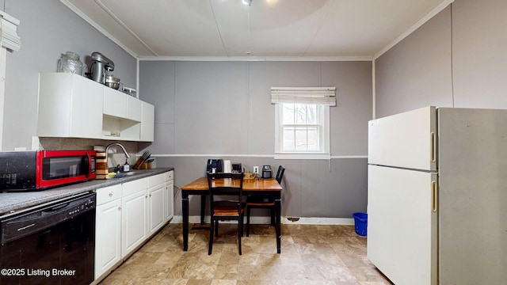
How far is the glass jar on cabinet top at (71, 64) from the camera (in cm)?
203.1
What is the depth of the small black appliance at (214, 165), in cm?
326.0
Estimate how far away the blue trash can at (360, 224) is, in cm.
294.5
